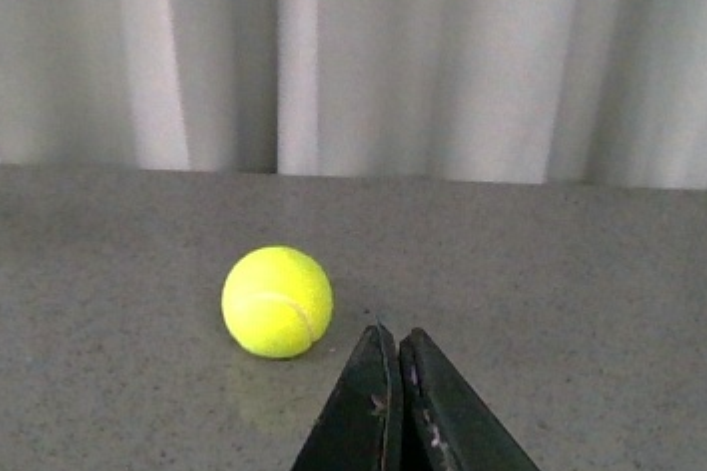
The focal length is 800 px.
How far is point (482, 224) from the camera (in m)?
0.632
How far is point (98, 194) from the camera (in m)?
0.659
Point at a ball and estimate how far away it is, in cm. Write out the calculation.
Location: (278, 296)
Opposite edges: (277, 246), (277, 358)
Span in the image = 358 − 246 = 112 px
Real span ≈ 6.6 cm
Distance = focal length × real span ÷ span in the image = 800 × 6.6 ÷ 112 = 47.1 cm
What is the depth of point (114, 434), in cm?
44.0
